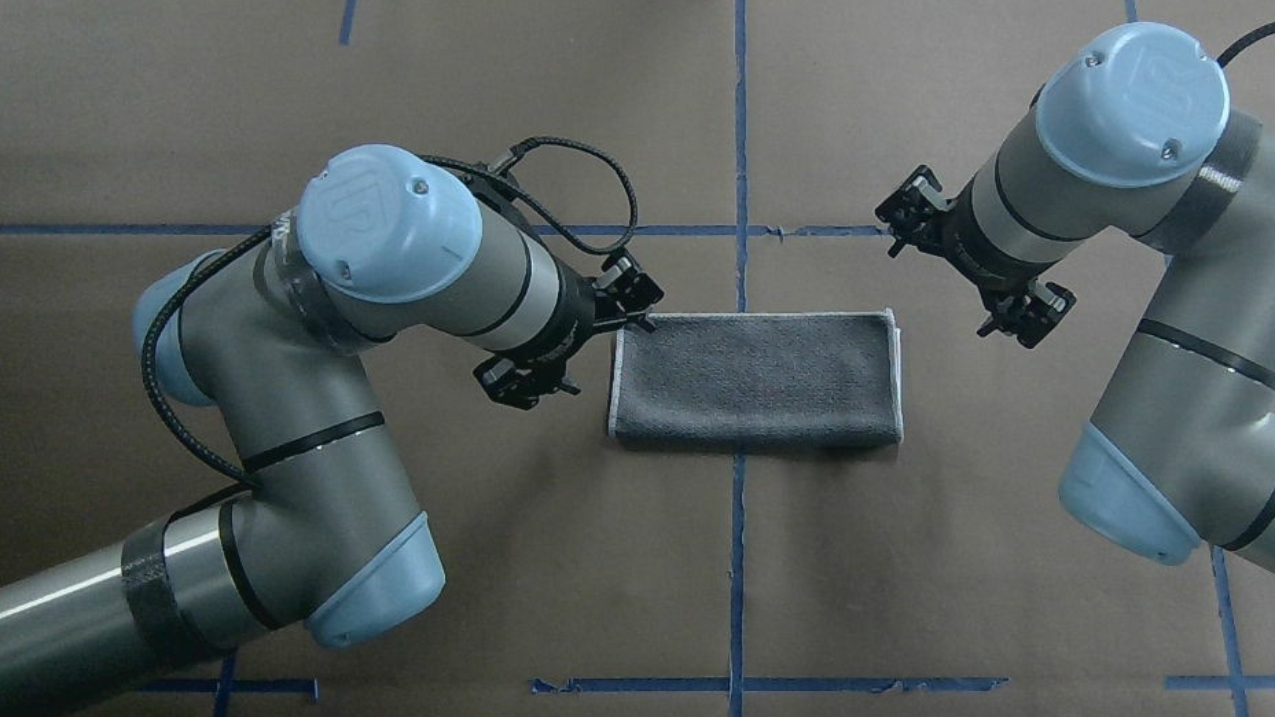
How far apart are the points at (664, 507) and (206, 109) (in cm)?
60.3
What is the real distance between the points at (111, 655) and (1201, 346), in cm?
55.9
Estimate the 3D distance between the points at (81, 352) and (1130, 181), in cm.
87.5
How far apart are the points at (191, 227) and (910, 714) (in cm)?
77.3
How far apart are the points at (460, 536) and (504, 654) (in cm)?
10.3
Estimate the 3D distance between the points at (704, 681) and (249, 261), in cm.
46.0
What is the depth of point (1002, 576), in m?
0.789
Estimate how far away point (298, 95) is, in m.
0.943
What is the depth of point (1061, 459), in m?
0.823
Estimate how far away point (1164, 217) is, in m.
0.473
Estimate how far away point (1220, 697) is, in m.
0.758
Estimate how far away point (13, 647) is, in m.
0.465
